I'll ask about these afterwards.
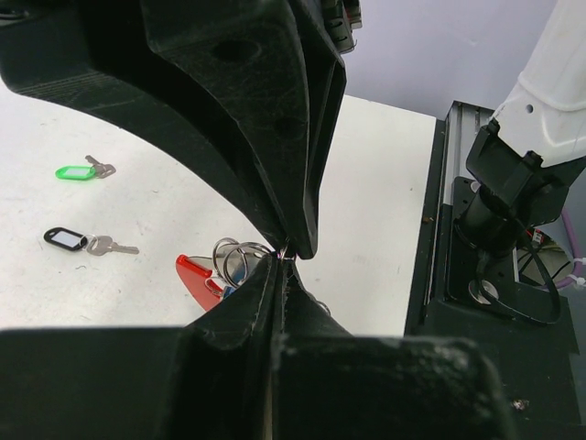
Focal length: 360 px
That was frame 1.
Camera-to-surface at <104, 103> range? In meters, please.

About 0.075m.

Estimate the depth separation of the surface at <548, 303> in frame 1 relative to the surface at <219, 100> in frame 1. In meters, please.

About 0.291m.

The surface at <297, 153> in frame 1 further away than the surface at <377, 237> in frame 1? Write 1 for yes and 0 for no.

0

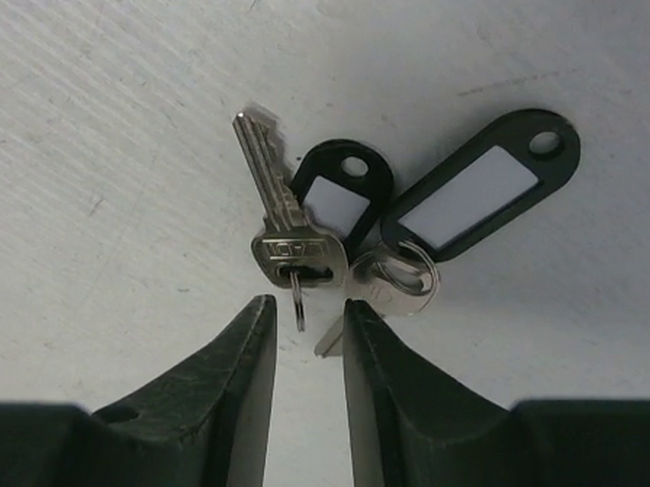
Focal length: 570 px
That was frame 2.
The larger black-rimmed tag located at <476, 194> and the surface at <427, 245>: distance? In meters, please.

About 0.019m.

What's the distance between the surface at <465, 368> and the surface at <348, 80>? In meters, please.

About 0.099m.

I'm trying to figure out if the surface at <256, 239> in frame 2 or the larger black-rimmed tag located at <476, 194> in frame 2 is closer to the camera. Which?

The larger black-rimmed tag located at <476, 194> in frame 2.

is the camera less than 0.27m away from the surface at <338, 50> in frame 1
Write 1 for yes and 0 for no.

1

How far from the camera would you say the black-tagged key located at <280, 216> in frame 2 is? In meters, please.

About 0.142m.

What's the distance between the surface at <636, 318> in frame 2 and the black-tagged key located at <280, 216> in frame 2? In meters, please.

About 0.094m.

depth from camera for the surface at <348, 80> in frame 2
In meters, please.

About 0.116m.

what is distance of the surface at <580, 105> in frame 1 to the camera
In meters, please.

About 0.251m.

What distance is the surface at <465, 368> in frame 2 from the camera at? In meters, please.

About 0.174m.

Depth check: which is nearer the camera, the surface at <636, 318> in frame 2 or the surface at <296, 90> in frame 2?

The surface at <296, 90> in frame 2.

